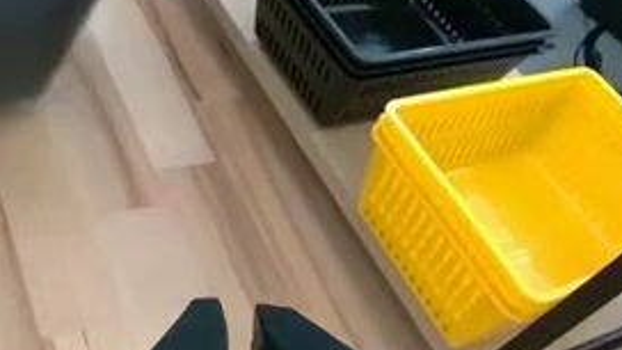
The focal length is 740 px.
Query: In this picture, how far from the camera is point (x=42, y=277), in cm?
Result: Approx. 35.7 cm
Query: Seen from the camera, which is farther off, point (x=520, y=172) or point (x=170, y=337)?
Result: Point (x=520, y=172)
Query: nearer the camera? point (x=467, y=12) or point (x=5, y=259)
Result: Point (x=5, y=259)
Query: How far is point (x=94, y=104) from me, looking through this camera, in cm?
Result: Approx. 44.9 cm
